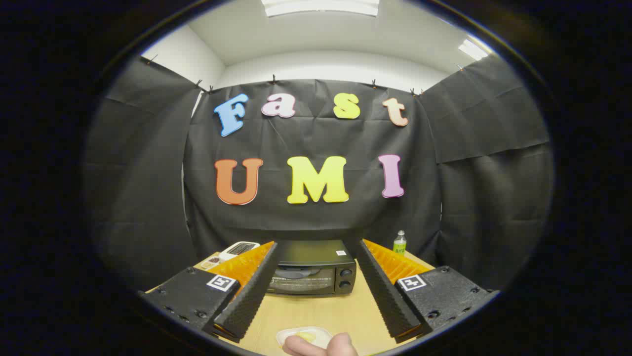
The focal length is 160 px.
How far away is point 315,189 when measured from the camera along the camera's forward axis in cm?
90.8

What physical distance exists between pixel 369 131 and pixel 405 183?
0.484m

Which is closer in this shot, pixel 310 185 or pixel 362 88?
pixel 310 185

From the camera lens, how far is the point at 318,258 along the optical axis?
462mm

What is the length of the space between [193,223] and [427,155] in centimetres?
177.4

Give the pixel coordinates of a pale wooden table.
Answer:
(321, 311)

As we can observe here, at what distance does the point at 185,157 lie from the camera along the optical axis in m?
0.758

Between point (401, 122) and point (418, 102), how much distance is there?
462 millimetres

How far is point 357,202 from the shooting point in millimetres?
909

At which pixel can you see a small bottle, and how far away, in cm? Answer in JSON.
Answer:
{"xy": [399, 242], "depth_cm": 59.3}

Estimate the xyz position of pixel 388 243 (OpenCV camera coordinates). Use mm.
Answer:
(444, 472, 889)

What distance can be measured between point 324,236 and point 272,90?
4.040 ft

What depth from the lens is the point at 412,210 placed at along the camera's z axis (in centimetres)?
93.5

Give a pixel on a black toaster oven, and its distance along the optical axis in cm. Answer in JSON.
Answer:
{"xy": [312, 267], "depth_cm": 41.0}

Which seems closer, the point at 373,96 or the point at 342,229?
the point at 342,229

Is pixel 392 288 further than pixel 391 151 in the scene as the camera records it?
No

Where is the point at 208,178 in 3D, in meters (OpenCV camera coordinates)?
(-0.705, -0.011, 0.813)

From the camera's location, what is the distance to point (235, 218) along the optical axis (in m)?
0.804

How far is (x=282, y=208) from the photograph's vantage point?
2.825 feet

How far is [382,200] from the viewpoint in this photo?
91.8 cm

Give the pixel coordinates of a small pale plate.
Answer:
[321,335]
